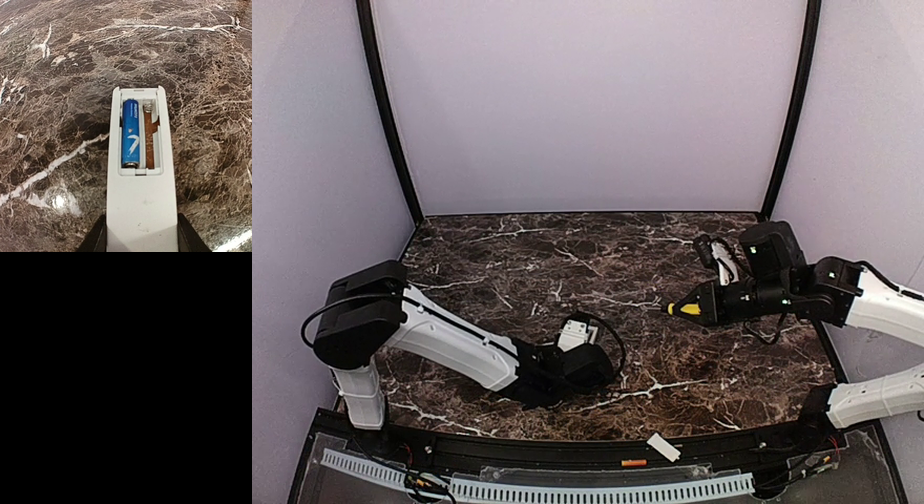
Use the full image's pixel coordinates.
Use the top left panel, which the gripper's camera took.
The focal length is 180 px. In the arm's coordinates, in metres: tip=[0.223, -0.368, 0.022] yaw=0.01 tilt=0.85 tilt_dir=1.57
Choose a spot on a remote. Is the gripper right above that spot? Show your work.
Remote: pixel (141, 210)
Going straight down, the gripper lands at: (142, 222)
Gap right in the picture ≈ -0.001 m
Gap up in the picture ≈ 0.007 m
Picture right, in the arm's axes = (cos(yaw), sin(yaw)) = (cos(0.01), sin(0.01)) = (1.000, 0.010)
Picture up, in the arm's axes = (-sin(yaw), cos(yaw)) = (-0.010, 1.000)
Move = gap right · picture right + gap up · picture up = -0.001 · (1.000, 0.010) + 0.007 · (-0.010, 1.000) = (-0.001, 0.007) m
New position = tip + move = (0.223, -0.368) + (-0.001, 0.007) = (0.222, -0.361) m
Distance to move = √((-0.001)² + 0.007²) = 0.007 m
Lined up (within 0.02 m)? 0.007 < 0.02, so yes
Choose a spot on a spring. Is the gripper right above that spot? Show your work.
Spring: pixel (149, 107)
Going straight down, the gripper lands at: (142, 222)
Gap right in the picture ≈ 0.006 m
Gap up in the picture ≈ 0.071 m
Picture right, in the arm's axes = (cos(yaw), sin(yaw)) = (cos(0.01), sin(0.01)) = (1.000, 0.010)
Picture up, in the arm's axes = (-sin(yaw), cos(yaw)) = (-0.010, 1.000)
Move = gap right · picture right + gap up · picture up = 0.006 · (1.000, 0.010) + 0.071 · (-0.010, 1.000) = (0.005, 0.071) m
New position = tip + move = (0.223, -0.368) + (0.005, 0.071) = (0.228, -0.297) m
Distance to move = √(0.005² + 0.071²) = 0.071 m
Lined up (within 0.02 m)? 0.071 ≥ 0.02, so no
